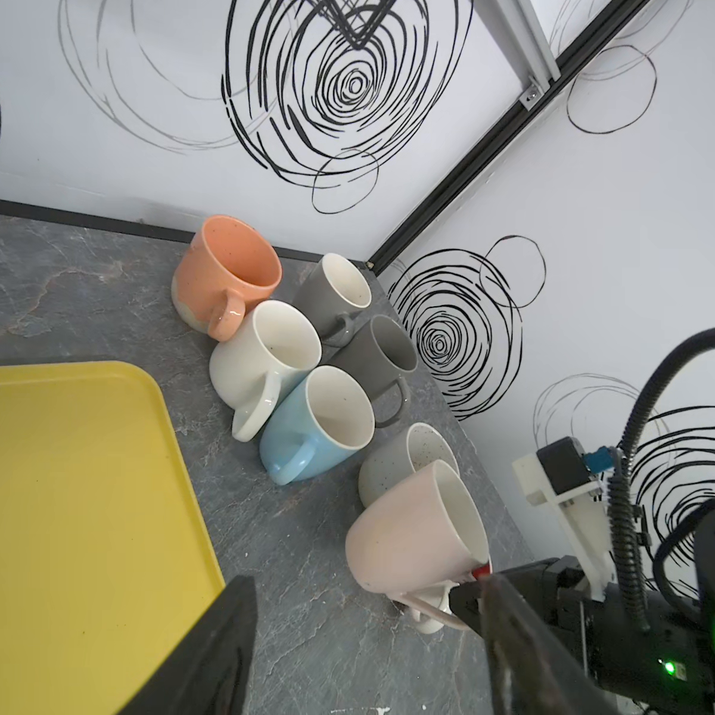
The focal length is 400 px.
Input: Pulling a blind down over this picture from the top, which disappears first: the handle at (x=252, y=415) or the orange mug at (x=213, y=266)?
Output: The orange mug.
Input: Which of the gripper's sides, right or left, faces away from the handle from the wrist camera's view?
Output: Right.
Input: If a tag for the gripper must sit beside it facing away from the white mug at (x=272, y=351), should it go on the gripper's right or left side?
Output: Right.
